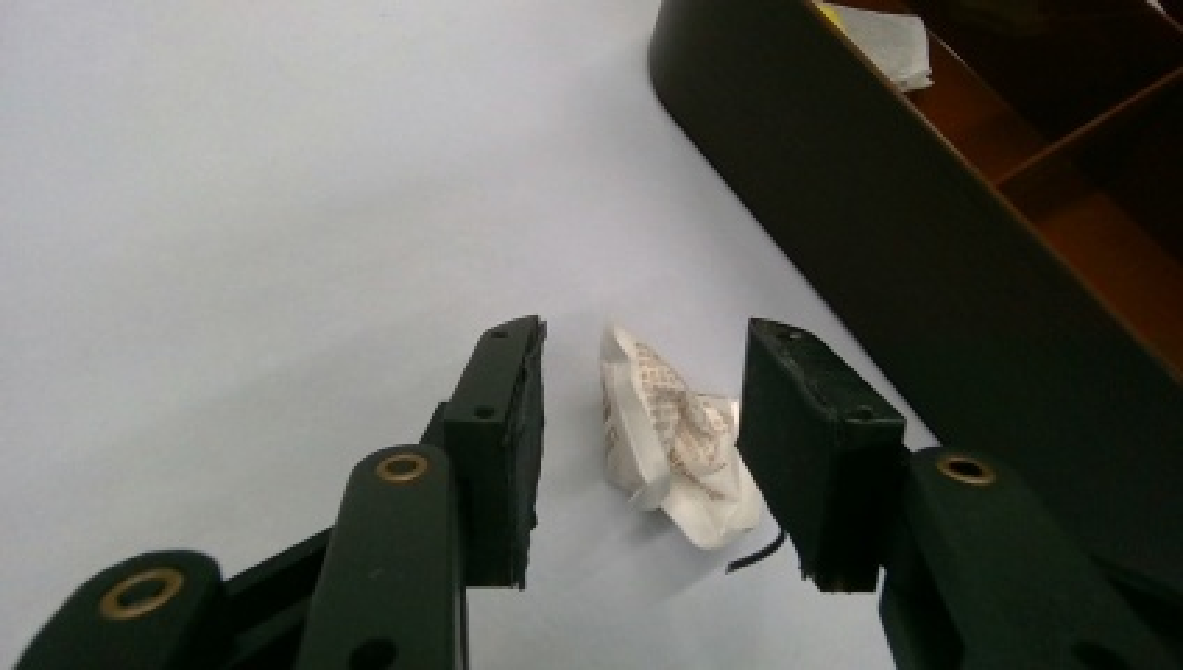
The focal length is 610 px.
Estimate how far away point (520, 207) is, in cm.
17.9
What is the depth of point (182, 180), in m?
0.166
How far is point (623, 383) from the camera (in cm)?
13.7
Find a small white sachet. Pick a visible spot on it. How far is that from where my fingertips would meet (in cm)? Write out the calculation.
Where the fingertips would meet: pixel (646, 369), depth ≈ 11.2 cm
Small white sachet: pixel (671, 425), depth ≈ 13.8 cm
Ahead = object depth - fingertip depth = 13.8 - 11.2 = 2.6 cm
Right of the fingertips ≈ 0.8 cm
Down from the fingertips ≈ 1.4 cm
Total distance = sqrt(ahead^2 + right^2 + down^2) = sqrt(2.6^2 + 0.8^2 + 1.4^2) = 3.1 cm
